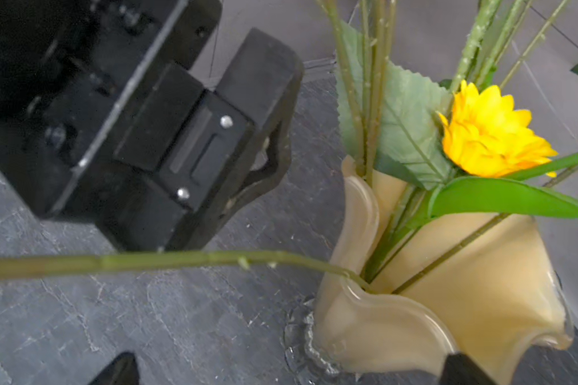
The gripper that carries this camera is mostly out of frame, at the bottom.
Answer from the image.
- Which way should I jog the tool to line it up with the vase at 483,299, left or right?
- Right
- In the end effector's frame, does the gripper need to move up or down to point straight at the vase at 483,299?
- Down
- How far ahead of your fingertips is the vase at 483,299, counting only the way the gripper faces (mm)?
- 120 mm
